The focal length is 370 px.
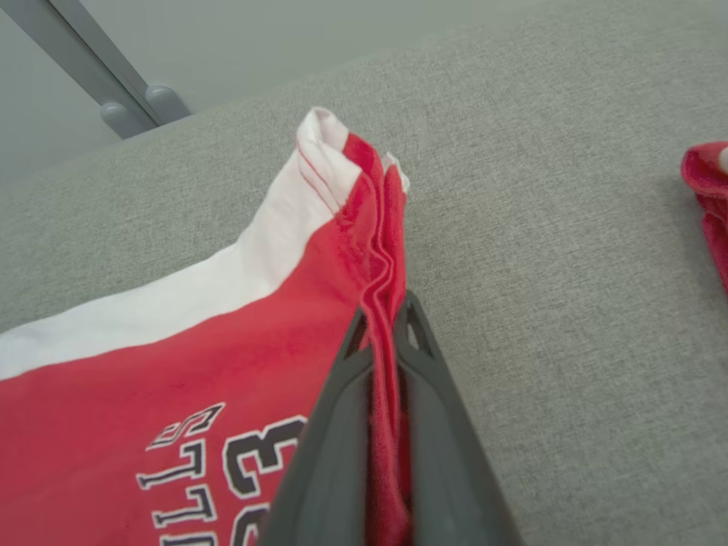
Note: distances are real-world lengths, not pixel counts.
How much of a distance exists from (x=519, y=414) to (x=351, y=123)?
6.93 inches

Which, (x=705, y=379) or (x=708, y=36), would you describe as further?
(x=708, y=36)

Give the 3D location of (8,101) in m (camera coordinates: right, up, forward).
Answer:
(-0.466, 0.224, 0.475)

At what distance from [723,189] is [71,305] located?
11.70 inches

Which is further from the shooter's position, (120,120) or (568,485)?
(120,120)

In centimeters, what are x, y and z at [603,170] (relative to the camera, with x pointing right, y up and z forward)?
(11.6, 5.0, 17.7)

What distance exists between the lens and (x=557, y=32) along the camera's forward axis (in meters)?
0.234

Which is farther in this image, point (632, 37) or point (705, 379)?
point (632, 37)

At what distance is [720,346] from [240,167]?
9.55 inches

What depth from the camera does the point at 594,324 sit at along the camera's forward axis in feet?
0.482

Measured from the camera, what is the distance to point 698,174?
14.6 centimetres

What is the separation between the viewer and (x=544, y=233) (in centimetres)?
16.7

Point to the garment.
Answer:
[115,365]

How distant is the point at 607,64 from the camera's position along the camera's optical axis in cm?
21.4

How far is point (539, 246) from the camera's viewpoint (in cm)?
16.5

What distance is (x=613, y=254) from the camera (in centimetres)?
15.8

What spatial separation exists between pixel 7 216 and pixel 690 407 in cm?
38.1

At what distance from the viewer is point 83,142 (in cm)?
54.9
